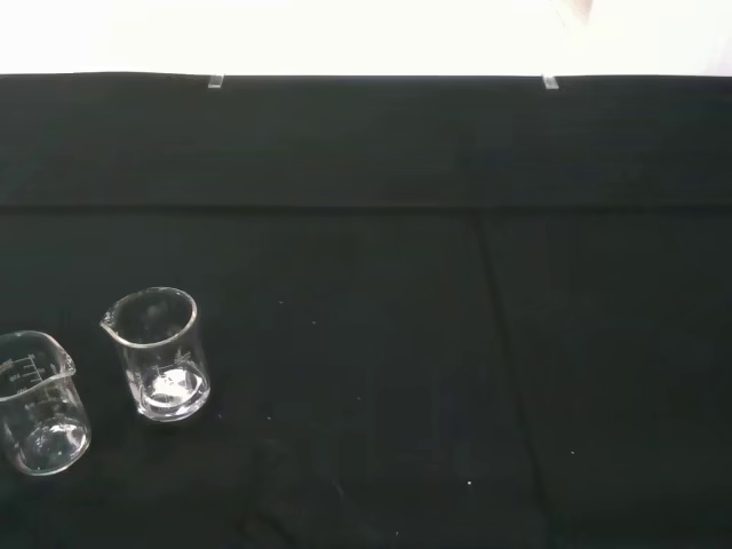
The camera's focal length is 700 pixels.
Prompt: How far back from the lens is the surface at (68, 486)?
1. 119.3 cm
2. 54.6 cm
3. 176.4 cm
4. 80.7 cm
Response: 2.

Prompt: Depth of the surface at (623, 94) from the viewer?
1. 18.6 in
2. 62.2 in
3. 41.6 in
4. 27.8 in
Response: 3.

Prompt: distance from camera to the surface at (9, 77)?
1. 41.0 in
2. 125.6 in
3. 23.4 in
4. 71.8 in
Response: 1.

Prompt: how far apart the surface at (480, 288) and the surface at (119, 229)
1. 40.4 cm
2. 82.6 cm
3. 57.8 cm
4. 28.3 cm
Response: 1.

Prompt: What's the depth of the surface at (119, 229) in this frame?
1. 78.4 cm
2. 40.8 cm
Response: 1.

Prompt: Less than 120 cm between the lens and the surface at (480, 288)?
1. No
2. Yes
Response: 2.

